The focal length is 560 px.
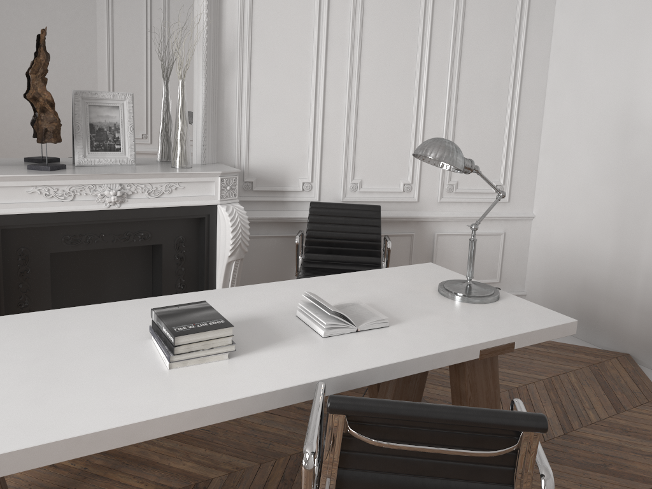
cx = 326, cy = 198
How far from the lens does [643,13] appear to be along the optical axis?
11.9 feet

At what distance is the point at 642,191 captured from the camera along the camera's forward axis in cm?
368

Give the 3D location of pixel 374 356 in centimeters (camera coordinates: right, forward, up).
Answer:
(16, 184, -52)

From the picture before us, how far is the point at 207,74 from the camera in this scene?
3.58 metres

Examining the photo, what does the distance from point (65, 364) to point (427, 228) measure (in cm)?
300

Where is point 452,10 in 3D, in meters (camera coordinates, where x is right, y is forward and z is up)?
(0.90, 4.00, 1.34)

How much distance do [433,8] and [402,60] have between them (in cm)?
42

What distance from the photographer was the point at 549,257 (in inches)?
170

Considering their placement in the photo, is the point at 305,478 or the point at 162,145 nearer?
the point at 305,478

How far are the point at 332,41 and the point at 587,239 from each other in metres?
2.29

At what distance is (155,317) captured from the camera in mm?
1846

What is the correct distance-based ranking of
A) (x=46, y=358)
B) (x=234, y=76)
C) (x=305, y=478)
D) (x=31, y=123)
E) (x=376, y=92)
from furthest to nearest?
1. (x=376, y=92)
2. (x=234, y=76)
3. (x=31, y=123)
4. (x=46, y=358)
5. (x=305, y=478)

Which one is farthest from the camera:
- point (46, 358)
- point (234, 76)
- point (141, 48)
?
point (234, 76)

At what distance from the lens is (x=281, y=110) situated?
3.82m

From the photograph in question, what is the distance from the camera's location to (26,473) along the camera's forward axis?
91.3 inches

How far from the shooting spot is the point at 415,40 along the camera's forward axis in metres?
3.97

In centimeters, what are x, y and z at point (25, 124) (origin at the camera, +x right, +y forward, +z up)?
(-167, 313, 41)

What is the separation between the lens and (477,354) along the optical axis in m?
2.01

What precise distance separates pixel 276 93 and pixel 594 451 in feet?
8.98

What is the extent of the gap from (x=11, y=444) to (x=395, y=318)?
135 centimetres

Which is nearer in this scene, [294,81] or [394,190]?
[294,81]

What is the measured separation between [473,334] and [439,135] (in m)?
2.30

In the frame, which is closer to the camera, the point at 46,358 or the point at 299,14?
the point at 46,358
